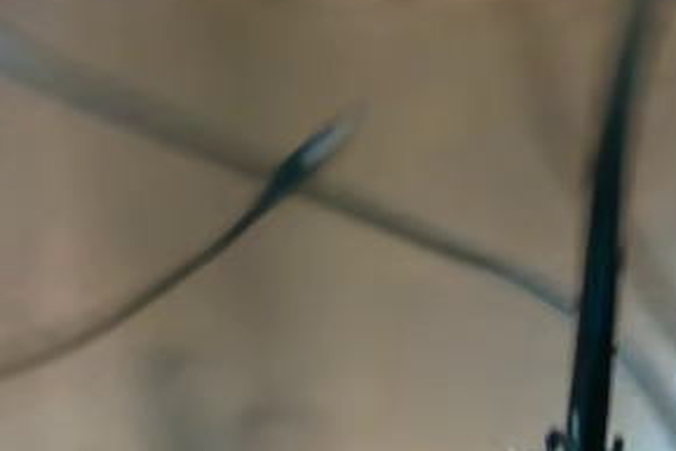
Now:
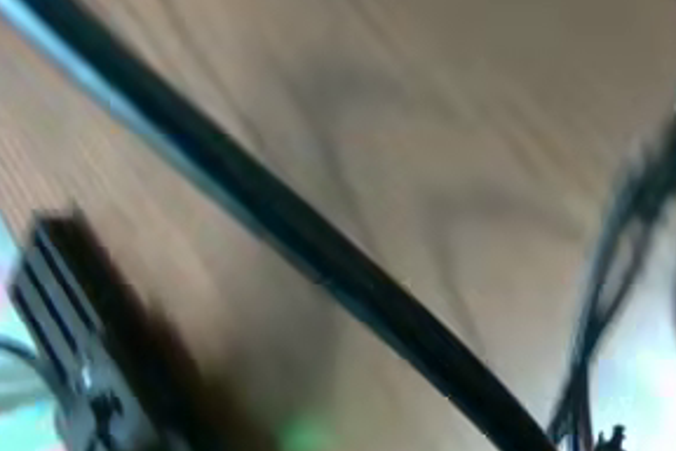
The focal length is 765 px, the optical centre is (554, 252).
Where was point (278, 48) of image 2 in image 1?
[124, 354]
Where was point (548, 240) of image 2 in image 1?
[296, 425]
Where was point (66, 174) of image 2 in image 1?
out of view
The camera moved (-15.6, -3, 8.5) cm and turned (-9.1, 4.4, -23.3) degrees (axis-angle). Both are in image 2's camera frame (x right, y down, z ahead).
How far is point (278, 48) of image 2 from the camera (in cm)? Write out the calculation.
In image 1: (124, 354)
Lens distortion: small
Corrected for the turn = (124, 354) rotated by (9.1, -4.4, 23.3) degrees = (59, 36)
Shift in x = 59 - 278 = -219 px
Pixels from centre = 59 - 554 = -495 px
Depth = (focal length * move right - pixels from centre * move ahead) / shift = (765 * (-15.6) - (-495) * 8.5) / (-219) = (-11934 - (-4207.5)) / (-219) = -7726.5 / (-219) = 35.3 cm
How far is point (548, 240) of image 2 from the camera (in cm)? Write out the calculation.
In image 1: (296, 425)
Lens distortion: small
Corrected for the turn = (296, 425) rotated by (9.1, -4.4, 23.3) degrees = (209, 178)
Shift in x = 209 - 548 = -339 px
Pixels from centre = 209 - 554 = -345 px
Depth = (focal length * move right - pixels from centre * move ahead) / shift = (765 * (-15.6) - (-345) * 8.5) / (-339) = (-11934 - (-2932.5)) / (-339) = -9001.5 / (-339) = 26.6 cm
